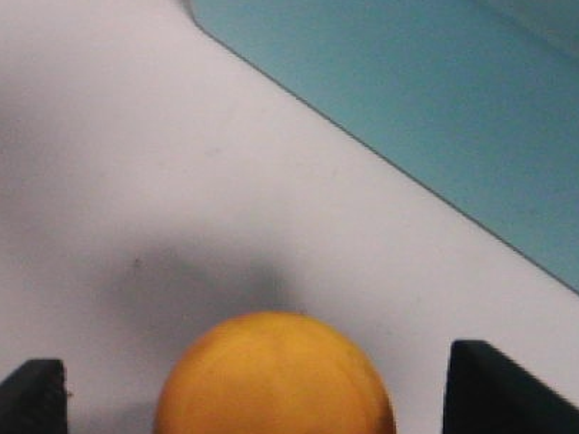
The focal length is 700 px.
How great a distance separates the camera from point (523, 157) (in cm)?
17.5

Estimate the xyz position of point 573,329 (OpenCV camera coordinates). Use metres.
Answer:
(0.084, 0.033, 0.213)

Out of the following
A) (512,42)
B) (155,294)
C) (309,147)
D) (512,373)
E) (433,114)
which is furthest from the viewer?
(309,147)

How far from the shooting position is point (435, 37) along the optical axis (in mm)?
160

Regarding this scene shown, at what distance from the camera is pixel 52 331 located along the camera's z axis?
0.201 m

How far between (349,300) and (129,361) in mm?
66

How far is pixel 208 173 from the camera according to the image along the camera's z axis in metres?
0.222

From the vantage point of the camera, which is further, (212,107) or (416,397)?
(212,107)

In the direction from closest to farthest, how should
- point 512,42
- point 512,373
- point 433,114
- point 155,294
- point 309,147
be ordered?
point 512,373 → point 512,42 → point 433,114 → point 155,294 → point 309,147

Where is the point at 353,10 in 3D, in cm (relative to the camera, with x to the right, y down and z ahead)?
(1.6, -5.1, 17.2)

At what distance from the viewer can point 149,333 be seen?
20.2cm

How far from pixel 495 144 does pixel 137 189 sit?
0.353 ft

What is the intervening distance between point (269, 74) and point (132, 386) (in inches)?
4.24

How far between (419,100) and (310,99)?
50mm

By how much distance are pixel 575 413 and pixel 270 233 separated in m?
0.134

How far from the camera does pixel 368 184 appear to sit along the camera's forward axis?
225mm

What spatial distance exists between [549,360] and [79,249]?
0.467 ft

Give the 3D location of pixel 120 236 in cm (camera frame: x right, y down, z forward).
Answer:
(-5.1, 0.6, 21.2)

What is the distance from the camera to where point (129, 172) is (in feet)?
0.722

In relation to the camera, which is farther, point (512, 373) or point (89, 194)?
point (89, 194)

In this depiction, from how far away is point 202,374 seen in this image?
0.397 ft

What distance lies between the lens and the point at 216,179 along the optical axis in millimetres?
221

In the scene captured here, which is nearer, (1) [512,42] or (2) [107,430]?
(1) [512,42]
